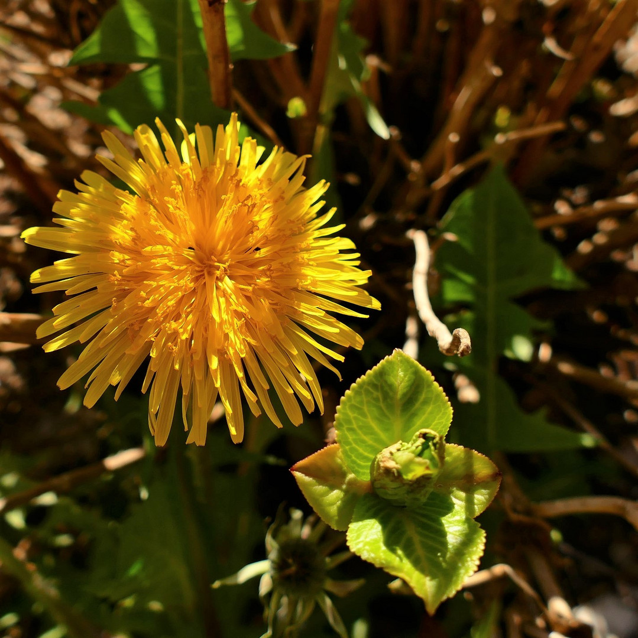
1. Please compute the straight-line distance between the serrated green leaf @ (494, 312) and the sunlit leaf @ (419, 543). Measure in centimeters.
5.1
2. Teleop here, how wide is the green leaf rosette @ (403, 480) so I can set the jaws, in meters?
0.028
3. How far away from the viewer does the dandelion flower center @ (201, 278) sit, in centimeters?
11.1
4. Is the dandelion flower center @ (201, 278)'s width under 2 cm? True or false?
false
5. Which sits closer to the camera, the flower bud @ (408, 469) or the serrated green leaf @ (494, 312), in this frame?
flower bud
